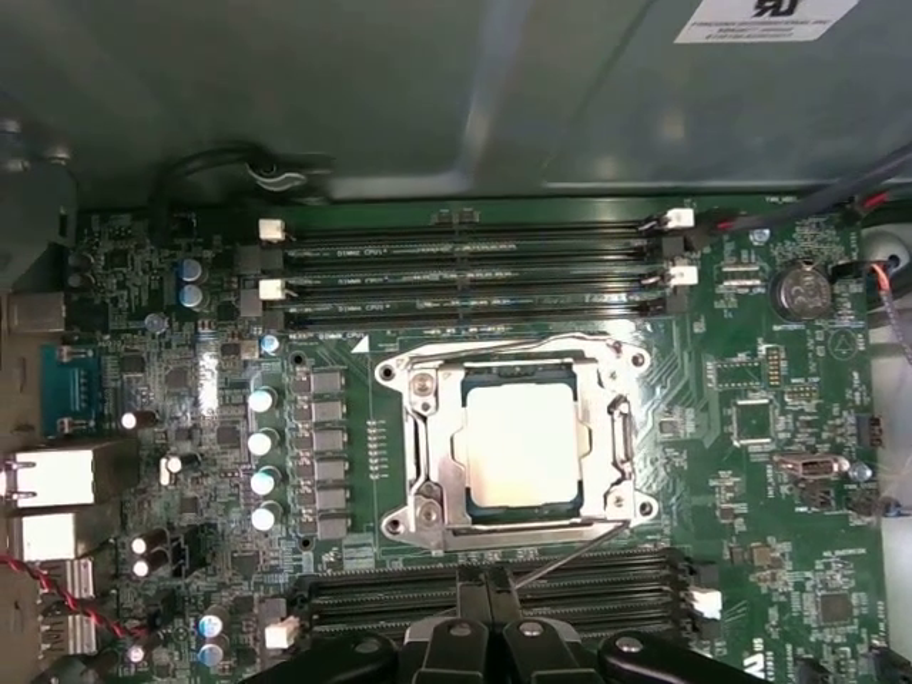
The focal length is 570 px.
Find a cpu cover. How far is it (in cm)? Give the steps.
Position in the image: (451, 452)
Edges: (404, 449), (634, 434)
Apparent span = √((634 − 404)² + (449 − 434)²) = 230 px
Actual span ≈ 8.5 cm
Depth = focal length × actual span / apparent span = 570 × 8.5 / 230 = 21.1 cm
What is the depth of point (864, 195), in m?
0.213
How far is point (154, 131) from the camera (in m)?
0.150
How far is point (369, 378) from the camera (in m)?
0.206
